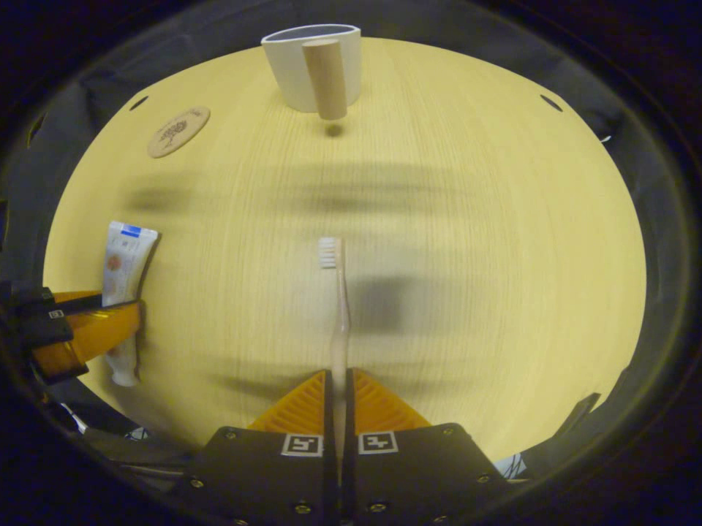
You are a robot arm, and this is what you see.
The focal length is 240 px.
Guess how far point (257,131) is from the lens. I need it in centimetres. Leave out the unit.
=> 17.0
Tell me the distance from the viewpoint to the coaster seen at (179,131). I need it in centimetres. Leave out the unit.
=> 17.2
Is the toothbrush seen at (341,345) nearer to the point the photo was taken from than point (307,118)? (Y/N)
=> Y
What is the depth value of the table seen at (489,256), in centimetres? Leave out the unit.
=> 14.6
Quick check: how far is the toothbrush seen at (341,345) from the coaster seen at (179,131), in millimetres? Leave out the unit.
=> 299
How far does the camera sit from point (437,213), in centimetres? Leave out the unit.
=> 15.3
